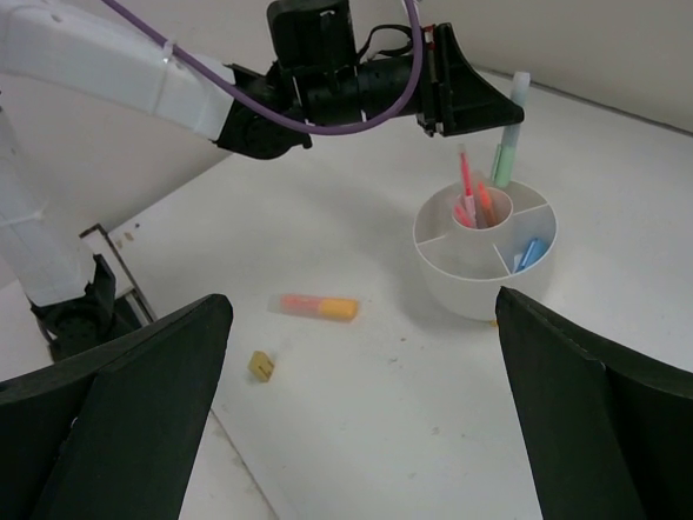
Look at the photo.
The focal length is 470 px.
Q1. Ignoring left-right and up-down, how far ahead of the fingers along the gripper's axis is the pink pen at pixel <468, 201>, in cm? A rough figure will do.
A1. 26

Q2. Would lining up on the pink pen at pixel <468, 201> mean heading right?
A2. Yes.

